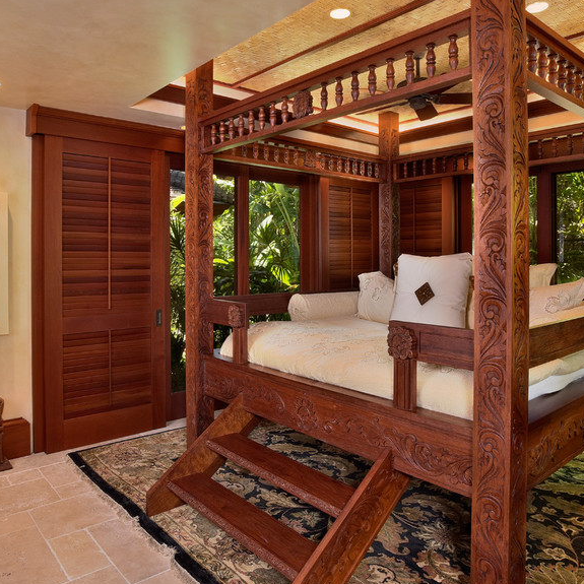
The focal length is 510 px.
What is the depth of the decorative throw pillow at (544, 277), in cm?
365.8
